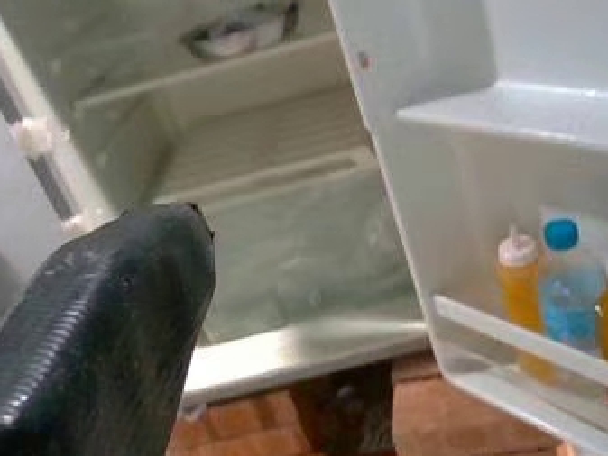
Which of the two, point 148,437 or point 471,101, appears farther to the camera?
point 471,101

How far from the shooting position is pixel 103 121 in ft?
3.190

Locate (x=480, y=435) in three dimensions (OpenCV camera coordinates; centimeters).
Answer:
(21.9, 25.6, 88.6)

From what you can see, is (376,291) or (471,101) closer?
(471,101)

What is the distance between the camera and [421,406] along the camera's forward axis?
36.96 inches

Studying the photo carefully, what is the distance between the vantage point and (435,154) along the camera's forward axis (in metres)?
0.667

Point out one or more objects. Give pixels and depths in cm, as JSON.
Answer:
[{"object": "fridge", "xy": [538, 40], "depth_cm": 56.0}]

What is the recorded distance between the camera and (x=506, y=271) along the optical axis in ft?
2.281

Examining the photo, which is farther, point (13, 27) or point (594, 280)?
point (13, 27)

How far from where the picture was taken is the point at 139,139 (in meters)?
1.053

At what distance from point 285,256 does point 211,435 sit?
29.1 centimetres

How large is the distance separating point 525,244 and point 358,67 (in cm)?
23.1

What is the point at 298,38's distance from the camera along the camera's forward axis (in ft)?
2.777

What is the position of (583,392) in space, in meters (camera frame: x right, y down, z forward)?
(0.265, 0.156, 0.667)

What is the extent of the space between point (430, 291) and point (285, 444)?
0.441 metres

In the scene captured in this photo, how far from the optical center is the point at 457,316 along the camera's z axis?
75.5 centimetres

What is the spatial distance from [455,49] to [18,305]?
0.595 meters

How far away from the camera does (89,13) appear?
99.2 cm
